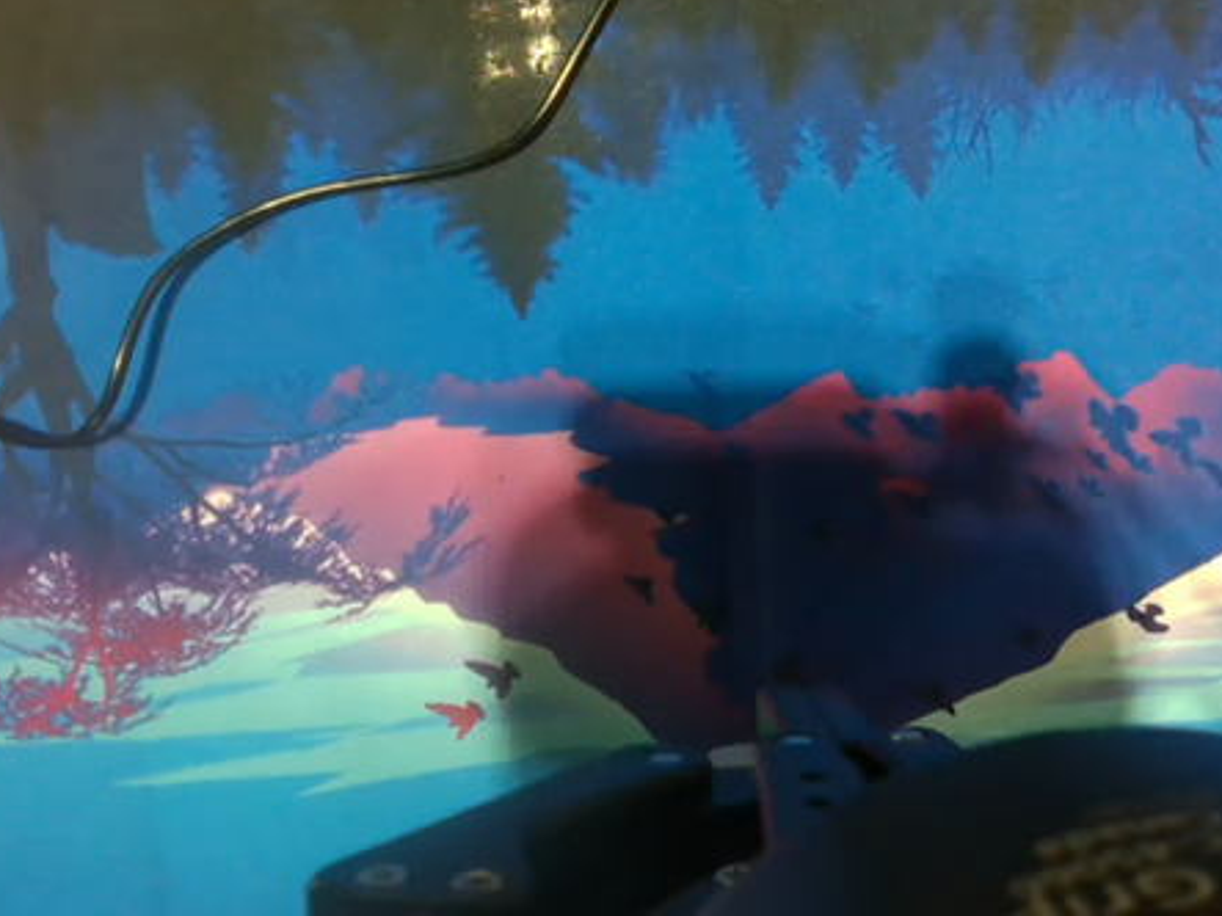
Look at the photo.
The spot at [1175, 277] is 0 millimeters above the tabletop.
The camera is 413 millimeters above the tabletop.
